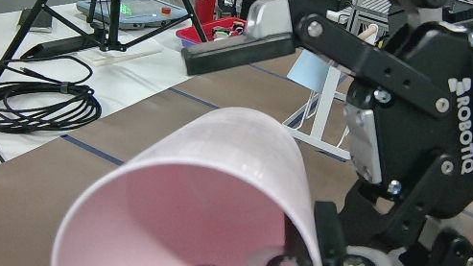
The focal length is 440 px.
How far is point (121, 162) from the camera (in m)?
0.608
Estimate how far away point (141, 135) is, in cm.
67.7
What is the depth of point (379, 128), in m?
0.169
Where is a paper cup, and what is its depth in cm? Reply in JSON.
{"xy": [205, 198], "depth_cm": 19.2}
